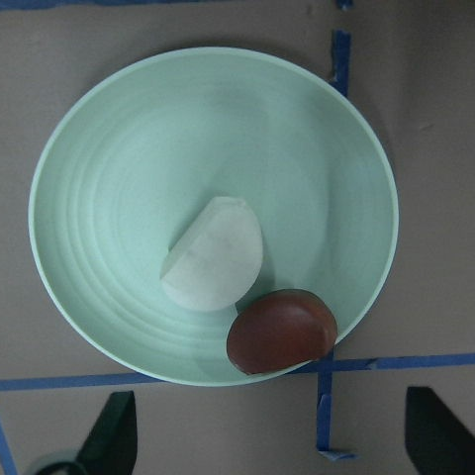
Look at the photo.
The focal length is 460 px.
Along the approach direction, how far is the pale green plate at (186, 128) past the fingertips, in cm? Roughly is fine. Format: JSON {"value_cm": 10}
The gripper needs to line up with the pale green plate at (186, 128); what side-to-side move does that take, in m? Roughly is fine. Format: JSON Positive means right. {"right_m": -0.04}
